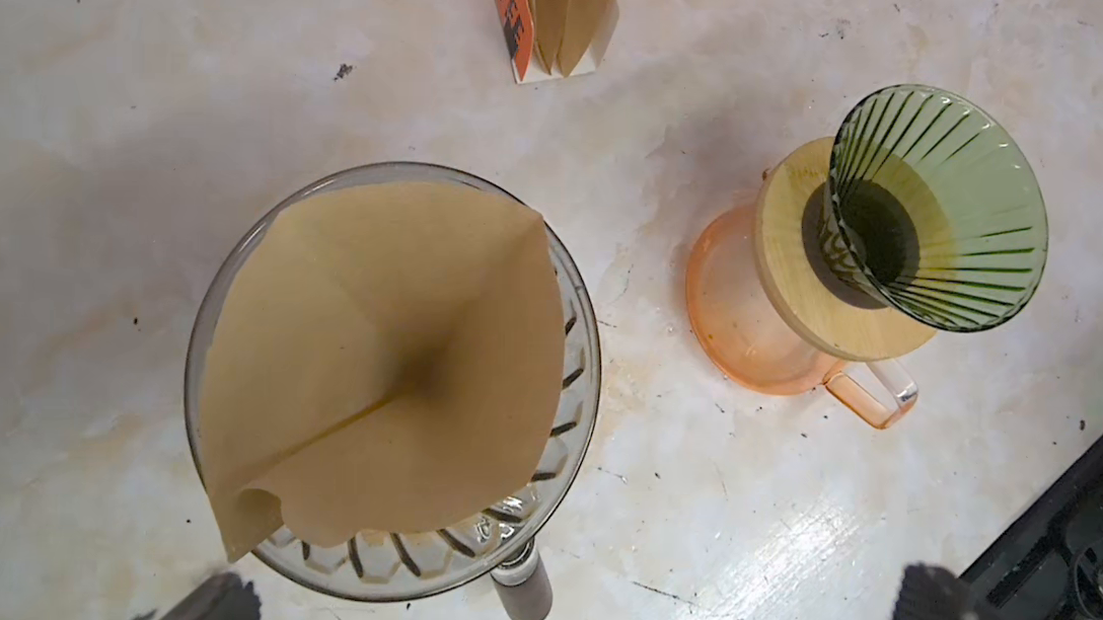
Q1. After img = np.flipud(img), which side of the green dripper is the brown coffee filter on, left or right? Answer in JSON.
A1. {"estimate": "left"}

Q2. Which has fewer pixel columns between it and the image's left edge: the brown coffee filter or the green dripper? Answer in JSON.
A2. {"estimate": "the brown coffee filter"}

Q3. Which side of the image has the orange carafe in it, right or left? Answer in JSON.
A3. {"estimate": "right"}

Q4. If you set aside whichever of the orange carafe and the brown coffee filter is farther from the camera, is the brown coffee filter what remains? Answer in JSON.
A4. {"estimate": "yes"}

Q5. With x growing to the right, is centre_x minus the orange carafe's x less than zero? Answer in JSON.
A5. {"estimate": "yes"}

